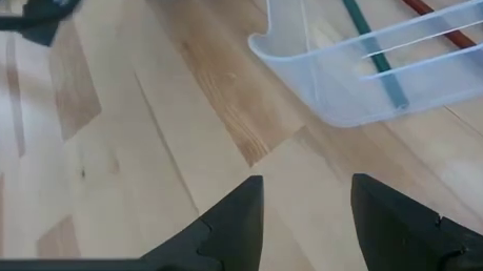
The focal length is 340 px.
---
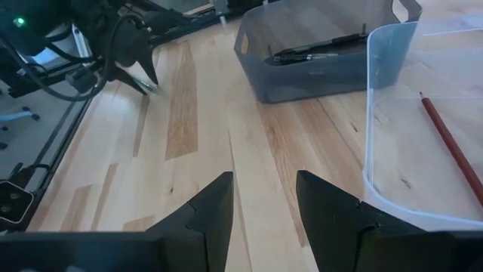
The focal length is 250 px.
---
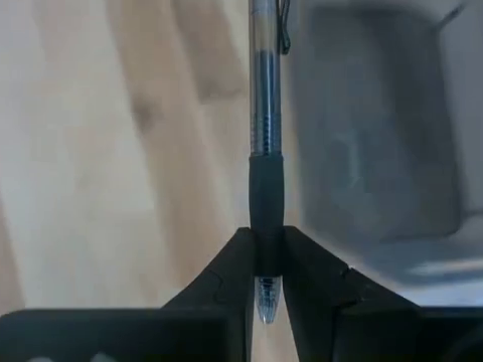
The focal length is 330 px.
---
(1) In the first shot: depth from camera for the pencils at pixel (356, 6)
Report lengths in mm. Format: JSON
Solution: {"answer_mm": 233}
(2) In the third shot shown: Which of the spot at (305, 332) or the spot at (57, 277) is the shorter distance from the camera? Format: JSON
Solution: {"answer": "spot at (305, 332)"}
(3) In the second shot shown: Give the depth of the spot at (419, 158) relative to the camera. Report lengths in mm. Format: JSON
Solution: {"answer_mm": 222}
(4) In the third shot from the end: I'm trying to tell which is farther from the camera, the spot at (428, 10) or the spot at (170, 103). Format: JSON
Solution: {"answer": "spot at (170, 103)"}
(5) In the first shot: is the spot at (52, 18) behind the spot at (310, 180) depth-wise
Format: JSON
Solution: {"answer": true}
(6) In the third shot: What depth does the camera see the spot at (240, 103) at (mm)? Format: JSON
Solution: {"answer_mm": 220}
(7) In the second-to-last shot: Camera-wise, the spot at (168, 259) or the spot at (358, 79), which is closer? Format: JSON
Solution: {"answer": "spot at (168, 259)"}
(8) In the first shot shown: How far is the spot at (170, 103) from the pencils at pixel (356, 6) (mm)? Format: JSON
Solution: {"answer_mm": 161}
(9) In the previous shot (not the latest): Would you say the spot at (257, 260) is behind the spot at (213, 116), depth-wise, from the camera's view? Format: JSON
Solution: {"answer": false}
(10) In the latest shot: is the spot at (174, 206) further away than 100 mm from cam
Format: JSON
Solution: {"answer": true}
